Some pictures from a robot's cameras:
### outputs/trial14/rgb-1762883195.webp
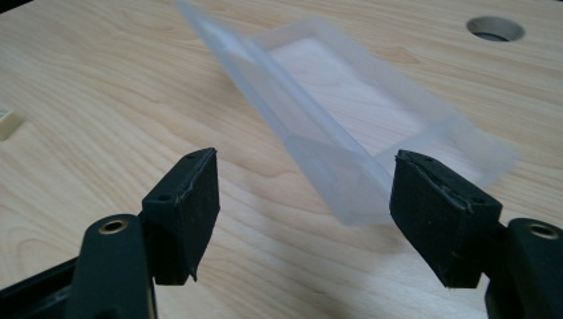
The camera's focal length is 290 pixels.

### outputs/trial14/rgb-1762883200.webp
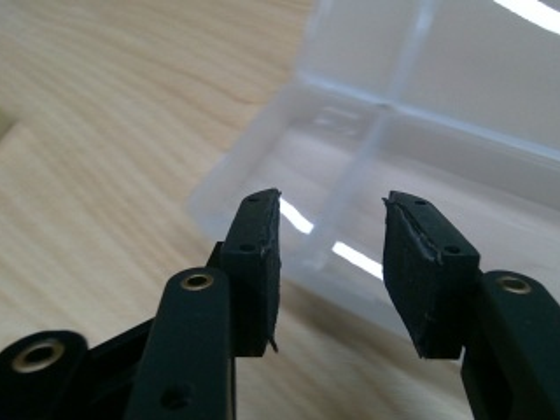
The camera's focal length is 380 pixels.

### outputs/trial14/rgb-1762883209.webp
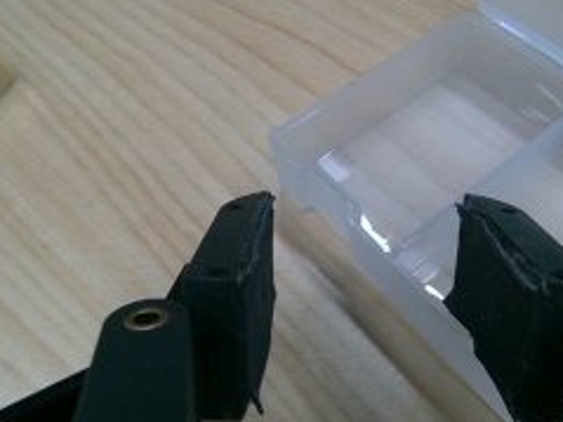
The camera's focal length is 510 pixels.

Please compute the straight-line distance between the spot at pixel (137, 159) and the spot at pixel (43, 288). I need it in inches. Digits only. 1.7
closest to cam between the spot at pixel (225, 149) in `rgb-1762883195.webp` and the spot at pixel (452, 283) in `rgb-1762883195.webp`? spot at pixel (452, 283) in `rgb-1762883195.webp`
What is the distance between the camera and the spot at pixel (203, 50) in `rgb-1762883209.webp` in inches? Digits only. 6.7
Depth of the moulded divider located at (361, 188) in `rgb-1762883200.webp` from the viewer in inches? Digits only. 5.8
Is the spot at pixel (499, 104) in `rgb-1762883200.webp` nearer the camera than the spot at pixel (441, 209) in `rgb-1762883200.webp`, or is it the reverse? spot at pixel (441, 209) in `rgb-1762883200.webp`
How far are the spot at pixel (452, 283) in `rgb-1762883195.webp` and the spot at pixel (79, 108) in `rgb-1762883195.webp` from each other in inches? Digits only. 11.4
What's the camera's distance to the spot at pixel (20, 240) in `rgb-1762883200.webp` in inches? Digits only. 6.0
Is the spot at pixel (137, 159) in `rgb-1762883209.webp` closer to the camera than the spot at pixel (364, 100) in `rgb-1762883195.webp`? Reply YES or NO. YES
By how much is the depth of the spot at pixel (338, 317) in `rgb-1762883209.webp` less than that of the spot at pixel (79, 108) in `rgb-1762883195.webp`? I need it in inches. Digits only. 5.2
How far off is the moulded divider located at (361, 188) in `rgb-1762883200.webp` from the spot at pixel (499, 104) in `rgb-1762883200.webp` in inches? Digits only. 3.1
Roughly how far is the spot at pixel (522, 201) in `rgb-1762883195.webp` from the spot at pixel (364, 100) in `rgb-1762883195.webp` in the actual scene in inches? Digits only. 4.7
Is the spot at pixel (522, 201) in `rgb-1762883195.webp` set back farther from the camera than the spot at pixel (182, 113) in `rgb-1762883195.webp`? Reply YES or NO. NO
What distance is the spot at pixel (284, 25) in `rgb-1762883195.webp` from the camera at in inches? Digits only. 11.8
